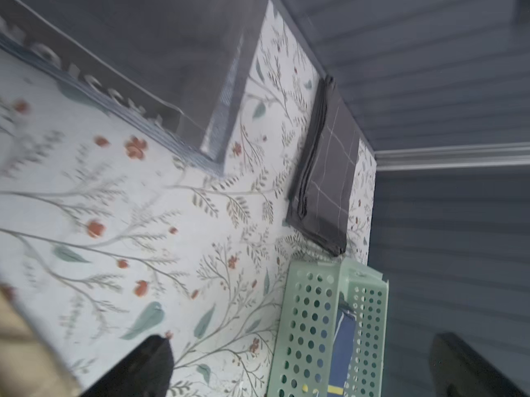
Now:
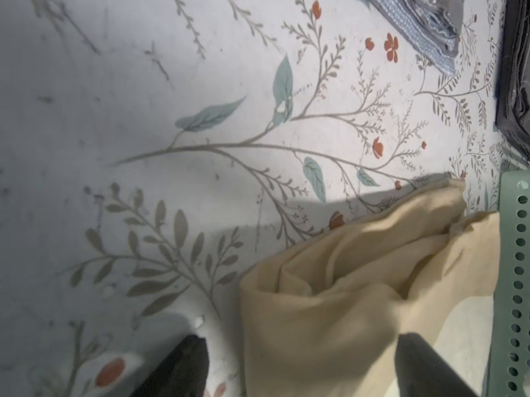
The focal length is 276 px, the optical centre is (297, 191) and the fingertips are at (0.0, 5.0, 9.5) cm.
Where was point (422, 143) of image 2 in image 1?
[171, 229]
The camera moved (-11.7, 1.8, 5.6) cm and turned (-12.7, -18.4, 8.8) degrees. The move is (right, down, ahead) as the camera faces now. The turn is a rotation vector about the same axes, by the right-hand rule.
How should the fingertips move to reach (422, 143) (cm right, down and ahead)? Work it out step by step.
Match in image 1: (171, 229)
Lens distortion: small
Corrected for the turn = (171, 229) rotated by (12.7, 18.4, -8.8) degrees = (270, 177)
Parallax in x = 270 - 422 = -152 px
Pixels from centre = 270 - 297 = -27 px
Depth = (focal length * move right - pixels from centre * move ahead) / parallax = (276 * (-11.7) - (-27) * 5.6) / (-152) = (-3229.2 - (-151.2)) / (-152) = -3078 / (-152) = 20.2 cm
Right of the camera ~ 9.2 cm
Down from the camera ~ -3.3 cm
From the fingertips = (right, down, depth) - fingertips = (9.2, -3.3, 20.2) - (0.0, 5.0, 9.5) = (9.2, -8.3, 10.7) cm
Is that point where the fingertips would close? no
